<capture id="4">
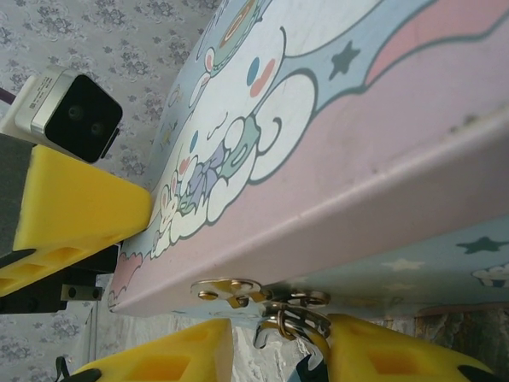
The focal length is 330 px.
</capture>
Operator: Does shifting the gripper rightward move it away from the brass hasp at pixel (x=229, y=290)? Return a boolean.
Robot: True
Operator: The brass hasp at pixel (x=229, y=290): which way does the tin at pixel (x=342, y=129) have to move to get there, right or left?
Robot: Left
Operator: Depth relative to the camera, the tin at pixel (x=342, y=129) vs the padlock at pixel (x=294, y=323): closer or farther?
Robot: Closer
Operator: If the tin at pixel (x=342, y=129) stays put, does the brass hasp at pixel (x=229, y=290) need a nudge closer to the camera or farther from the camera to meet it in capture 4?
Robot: Closer
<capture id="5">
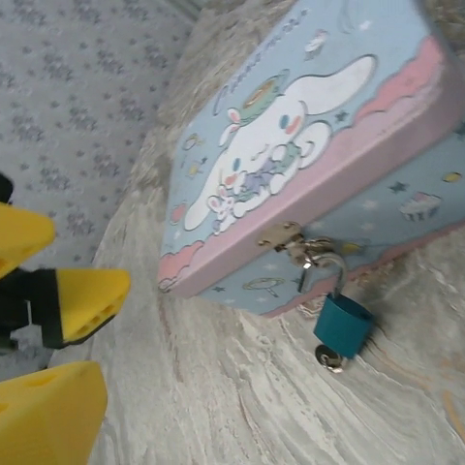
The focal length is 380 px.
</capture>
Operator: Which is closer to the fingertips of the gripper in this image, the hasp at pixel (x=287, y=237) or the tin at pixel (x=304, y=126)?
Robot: The hasp
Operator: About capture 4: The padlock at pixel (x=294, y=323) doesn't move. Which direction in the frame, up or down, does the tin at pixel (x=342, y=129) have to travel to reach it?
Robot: Down
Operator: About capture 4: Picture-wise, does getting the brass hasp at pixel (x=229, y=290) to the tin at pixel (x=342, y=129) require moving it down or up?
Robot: Up
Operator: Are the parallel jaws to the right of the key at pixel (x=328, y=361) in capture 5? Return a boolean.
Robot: False
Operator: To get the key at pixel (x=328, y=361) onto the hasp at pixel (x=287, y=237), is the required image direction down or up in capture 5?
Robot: Up
